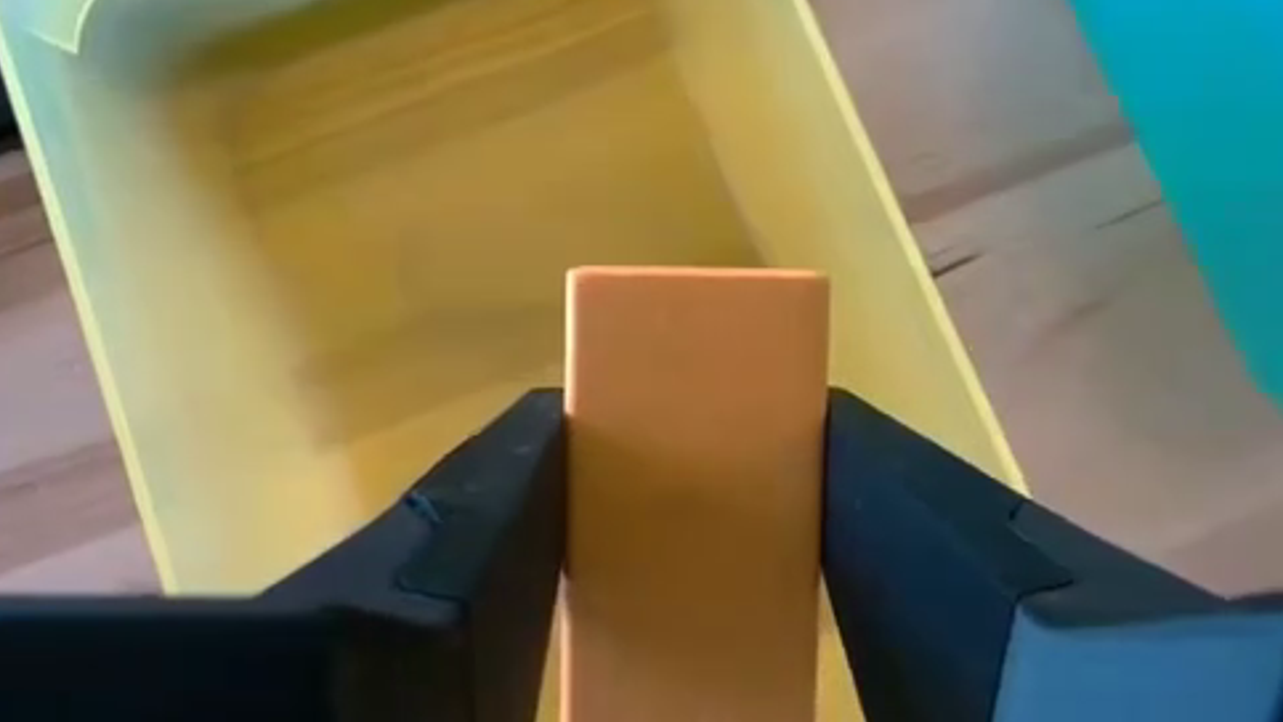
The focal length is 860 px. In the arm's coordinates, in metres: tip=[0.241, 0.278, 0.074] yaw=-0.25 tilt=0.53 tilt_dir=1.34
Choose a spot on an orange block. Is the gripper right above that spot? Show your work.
Orange block: pixel (694, 410)
Going straight down, the gripper lands at: (693, 434)
Offset right in the picture ≈ -0.001 m
Offset up in the picture ≈ 0.003 m
Picture right, in the arm's axes = (cos(yaw), sin(yaw)) = (cos(-0.25), sin(-0.25)) = (0.969, -0.247)
Picture up, in the arm's axes = (-sin(yaw), cos(yaw)) = (0.247, 0.969)
Move = offset right × picture right + offset up × picture up = -0.001 × (0.969, -0.247) + 0.003 × (0.247, 0.969) = (0.000, 0.003) m
New position = tip + move = (0.241, 0.278) + (0.000, 0.003) = (0.241, 0.281) m
Distance to move = √(0.000² + 0.003²) = 0.003 m
Lined up (within 0.02 m)? 0.003 < 0.02, so yes
